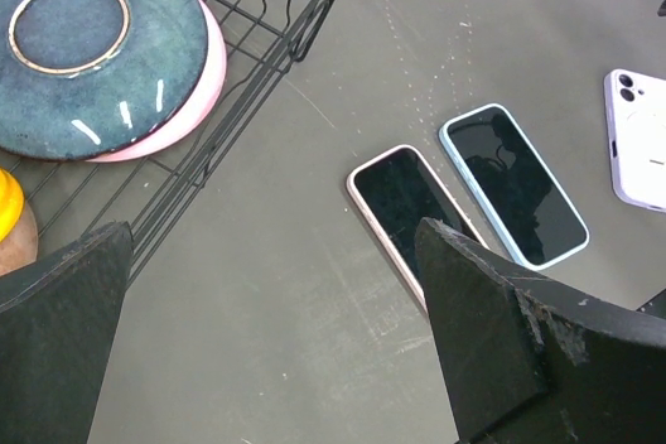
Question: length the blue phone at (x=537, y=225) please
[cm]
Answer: 15.3

